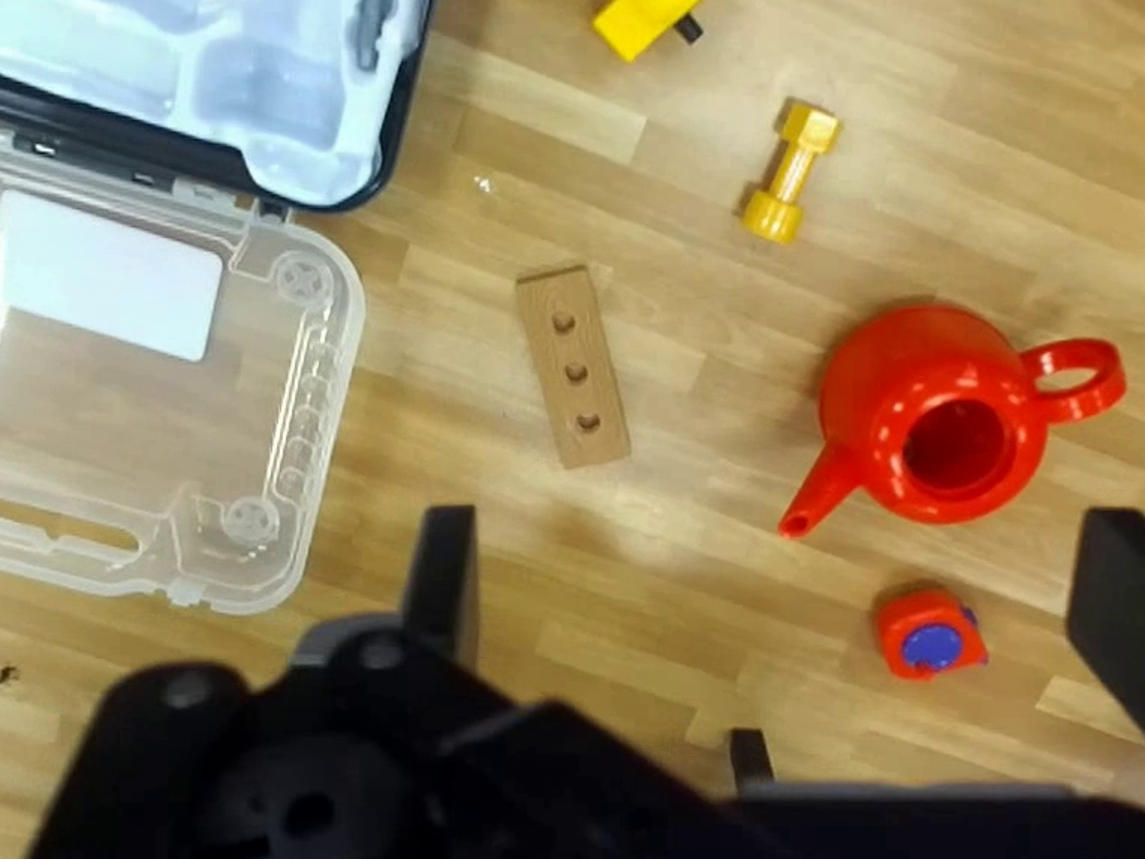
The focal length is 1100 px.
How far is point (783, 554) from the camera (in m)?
0.661
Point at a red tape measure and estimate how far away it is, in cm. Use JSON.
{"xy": [924, 635], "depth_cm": 63.2}
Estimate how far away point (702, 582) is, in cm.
67.1
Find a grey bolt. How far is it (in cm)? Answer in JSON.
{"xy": [373, 6], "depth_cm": 50.8}
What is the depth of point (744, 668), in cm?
69.5
